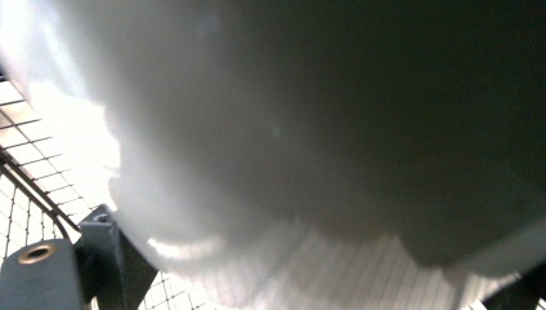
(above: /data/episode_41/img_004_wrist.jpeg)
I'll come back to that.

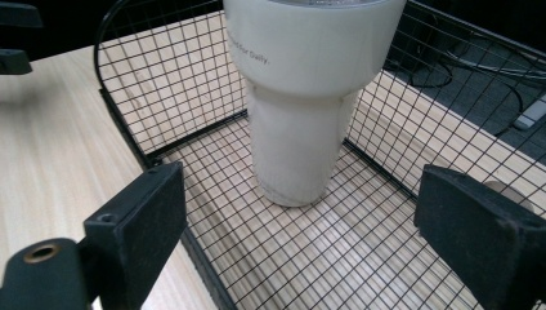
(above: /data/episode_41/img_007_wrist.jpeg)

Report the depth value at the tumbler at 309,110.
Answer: Approx. 16.8 centimetres
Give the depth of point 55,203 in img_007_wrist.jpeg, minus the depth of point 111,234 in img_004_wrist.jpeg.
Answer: 21.1 centimetres
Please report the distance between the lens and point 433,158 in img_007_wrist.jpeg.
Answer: Approx. 32.0 centimetres
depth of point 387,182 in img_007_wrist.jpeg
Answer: Approx. 30.1 centimetres
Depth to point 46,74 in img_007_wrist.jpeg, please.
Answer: Approx. 40.9 centimetres
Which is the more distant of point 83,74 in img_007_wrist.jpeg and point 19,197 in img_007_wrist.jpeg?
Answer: Point 83,74 in img_007_wrist.jpeg
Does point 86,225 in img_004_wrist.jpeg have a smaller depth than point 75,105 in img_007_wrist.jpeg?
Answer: Yes
